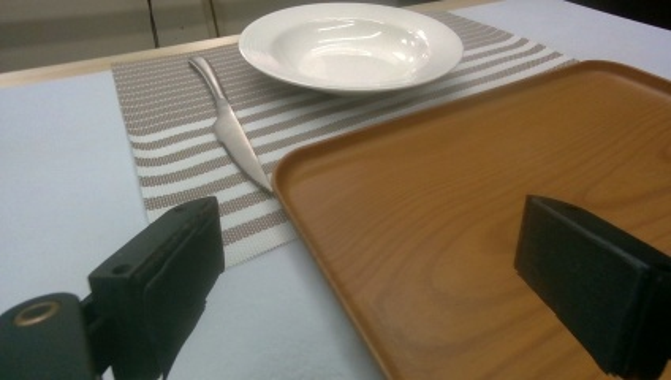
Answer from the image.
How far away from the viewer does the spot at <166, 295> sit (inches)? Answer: 2.6 in.
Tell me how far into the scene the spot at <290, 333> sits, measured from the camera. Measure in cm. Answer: 16.0 cm from the camera.
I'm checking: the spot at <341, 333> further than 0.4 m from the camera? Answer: no
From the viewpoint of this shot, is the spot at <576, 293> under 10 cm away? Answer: yes
